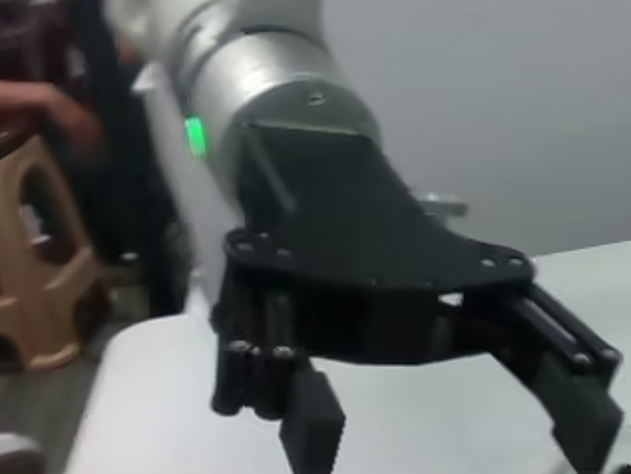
The distance between the lens and the spot at 241,337 is 35 cm.
Of the two, the spot at 452,383 and the spot at 422,2, the one nearest the camera is the spot at 452,383.
The vector from the spot at 452,383 to the spot at 150,349 has a length of 21 cm.
The spot at 146,379 appears at a camera distance of 71 cm.
Judging by eye, the spot at 407,86 is 83 cm from the camera.
